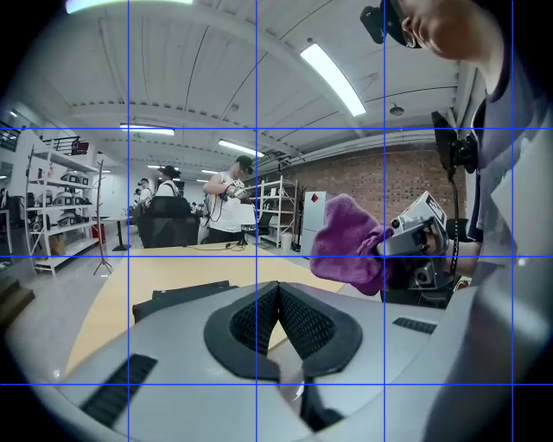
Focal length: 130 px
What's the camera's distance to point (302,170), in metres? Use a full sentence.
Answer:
The estimated depth of point (302,170) from the camera is 3.8 metres.
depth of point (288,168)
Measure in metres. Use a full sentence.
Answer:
The distance from the camera to point (288,168) comes out to 4.2 metres.
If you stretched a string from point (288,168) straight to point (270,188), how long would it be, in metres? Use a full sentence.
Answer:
From point (288,168) to point (270,188) it is 0.9 metres.
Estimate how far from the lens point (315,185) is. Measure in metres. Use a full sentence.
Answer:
Point (315,185) lies at roughly 3.4 metres from the camera.
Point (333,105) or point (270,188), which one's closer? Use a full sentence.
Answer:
Between point (270,188) and point (333,105), the lens is nearest to point (333,105).
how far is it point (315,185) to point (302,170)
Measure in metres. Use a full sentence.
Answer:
distance from point (315,185) to point (302,170) is roughly 0.7 metres
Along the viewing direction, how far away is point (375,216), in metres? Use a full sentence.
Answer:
The distance from the camera to point (375,216) comes out to 2.3 metres.
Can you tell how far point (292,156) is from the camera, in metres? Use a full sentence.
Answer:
The distance between the lens and point (292,156) is 3.7 metres.
